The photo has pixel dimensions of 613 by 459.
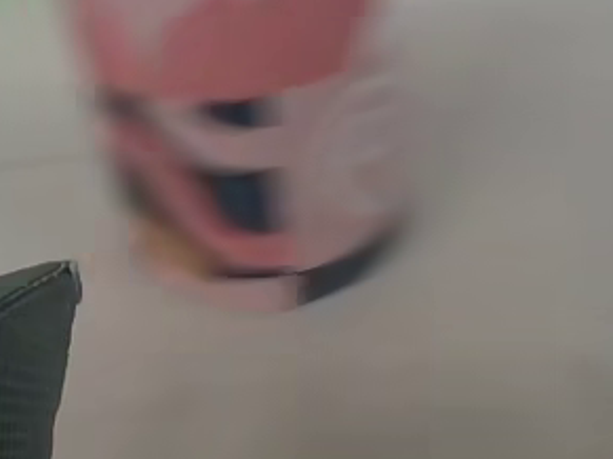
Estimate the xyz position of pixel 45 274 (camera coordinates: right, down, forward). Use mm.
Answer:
(-29, 5, 92)

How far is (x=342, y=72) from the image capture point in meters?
0.163

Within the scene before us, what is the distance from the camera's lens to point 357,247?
0.184m

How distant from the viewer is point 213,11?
0.145 m

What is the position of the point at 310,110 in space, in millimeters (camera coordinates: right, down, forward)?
(1, -23, 161)

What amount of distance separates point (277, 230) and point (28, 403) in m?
0.089

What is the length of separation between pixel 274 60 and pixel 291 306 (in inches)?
2.20

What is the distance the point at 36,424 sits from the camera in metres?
0.086

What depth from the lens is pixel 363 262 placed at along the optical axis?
193mm

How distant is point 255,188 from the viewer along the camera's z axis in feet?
0.531

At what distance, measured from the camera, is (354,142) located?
0.173 meters

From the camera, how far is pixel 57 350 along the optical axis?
93 mm

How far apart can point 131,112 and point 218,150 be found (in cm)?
1.8

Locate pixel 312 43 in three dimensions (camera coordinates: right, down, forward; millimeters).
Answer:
(1, -35, 156)

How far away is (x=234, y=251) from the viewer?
16.9 cm
